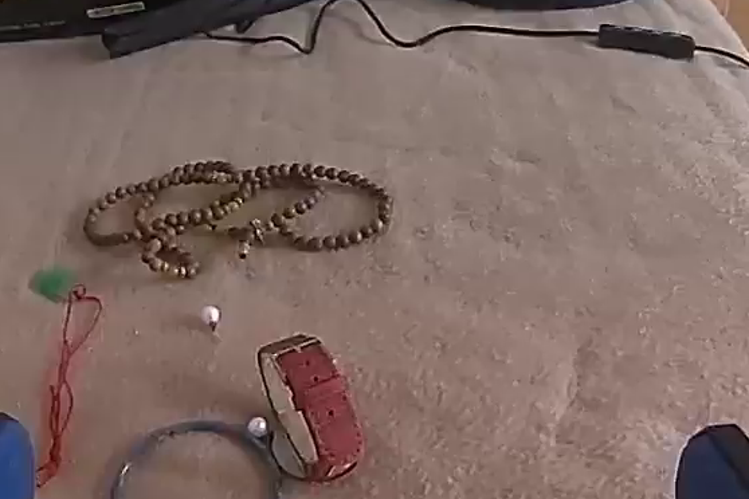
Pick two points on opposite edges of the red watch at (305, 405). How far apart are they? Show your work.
Real size ≈ 5.5 cm
Edges: (284, 340), (330, 480)
Apparent size = √((330 - 284)² + (480 - 340)²) = 147 px
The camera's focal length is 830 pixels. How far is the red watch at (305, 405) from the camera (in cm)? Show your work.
Distance = focal length × real size / apparent size = 830 × 5.5 / 147 = 31.1 cm
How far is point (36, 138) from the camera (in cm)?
51.1
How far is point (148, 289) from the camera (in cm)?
39.8
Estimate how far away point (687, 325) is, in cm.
35.6
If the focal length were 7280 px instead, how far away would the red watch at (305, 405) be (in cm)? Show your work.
Distance = focal length × real size / apparent size = 7280 × 5.5 / 147 = 272.4 cm
